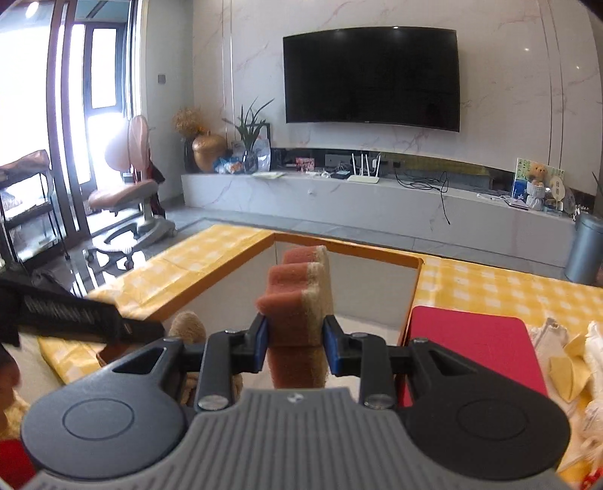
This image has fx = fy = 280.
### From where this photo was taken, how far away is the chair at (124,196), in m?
1.3 m

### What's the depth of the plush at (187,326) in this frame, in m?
0.2 m

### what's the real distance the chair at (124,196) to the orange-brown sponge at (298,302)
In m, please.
1.5 m

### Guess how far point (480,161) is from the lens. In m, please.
1.4 m

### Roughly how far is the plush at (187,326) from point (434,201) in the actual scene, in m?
1.5 m

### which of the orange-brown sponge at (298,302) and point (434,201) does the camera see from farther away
point (434,201)

